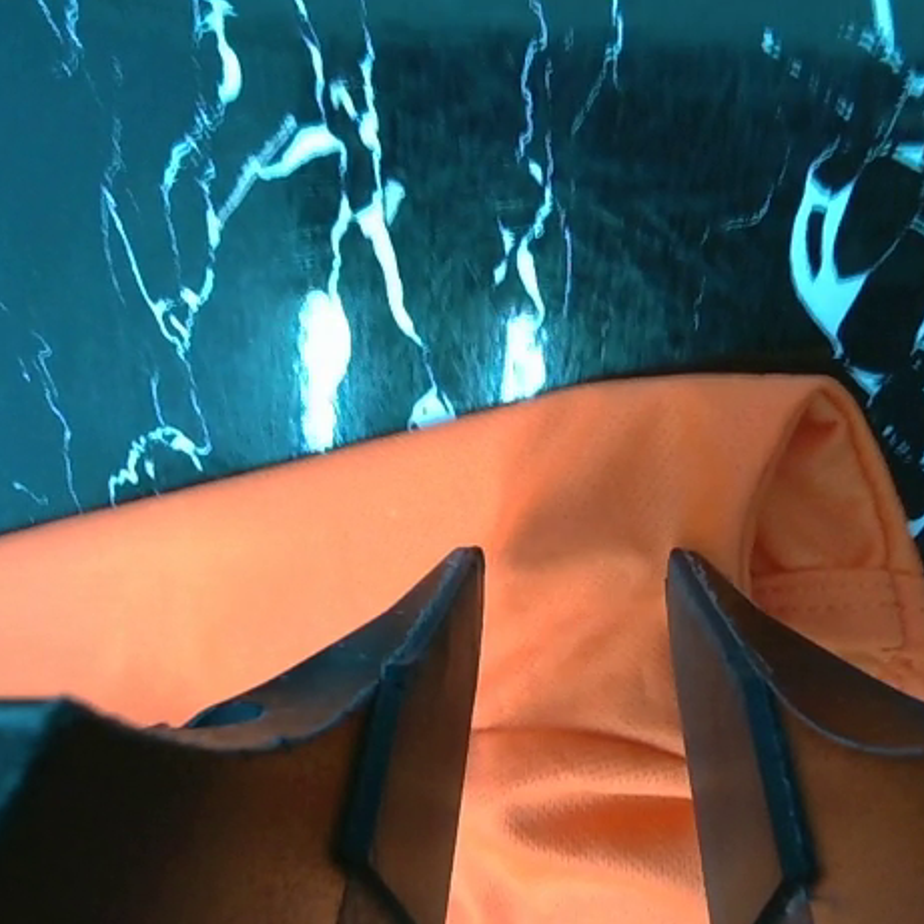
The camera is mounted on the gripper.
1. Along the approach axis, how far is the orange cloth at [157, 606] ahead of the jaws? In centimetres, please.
around 2.8 cm
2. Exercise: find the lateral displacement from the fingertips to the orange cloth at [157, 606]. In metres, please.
0.115 m left
